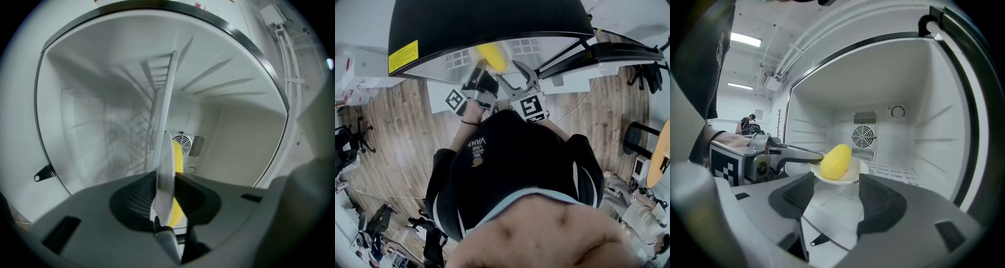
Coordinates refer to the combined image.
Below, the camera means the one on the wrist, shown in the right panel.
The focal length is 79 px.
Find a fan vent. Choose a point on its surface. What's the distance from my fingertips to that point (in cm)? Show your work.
Where the fingertips would meet: at (830, 171), depth ≈ 10.7 cm
Fan vent: at (863, 137), depth ≈ 28.4 cm
Ahead = object depth − fingertip depth = 28.4 − 10.7 = 17.7 cm
Right of the fingertips ≈ 11.3 cm
Down from the fingertips ≈ -4.2 cm
Distance = √(ahead² + right² + down²) = √(17.7² + 11.3² + (-4.2)²) = 21.4 cm
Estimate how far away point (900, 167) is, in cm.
19.9
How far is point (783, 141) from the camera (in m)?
0.239
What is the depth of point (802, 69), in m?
1.568
